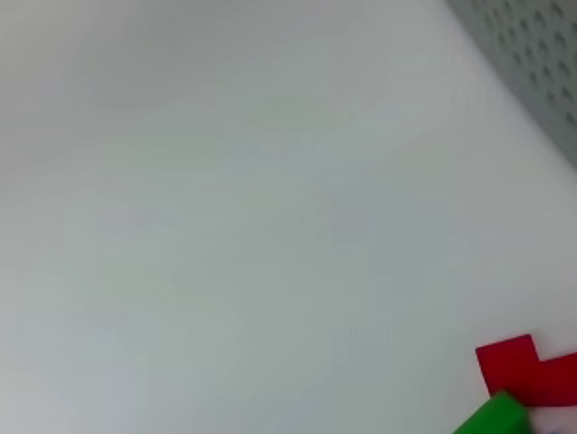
depth to the plain white table at x=89, y=226 (meters) = 0.412
more distant of the spot at pixel x=244, y=146 / the spot at pixel x=519, y=414 = spot at pixel x=244, y=146
lens-to-spot at pixel x=394, y=193 distance (meters) = 0.372
straight-line distance the spot at pixel x=519, y=414 to the plain white table at x=89, y=226 (meters) = 0.186
depth of the spot at pixel x=98, y=184 (meters) = 0.424
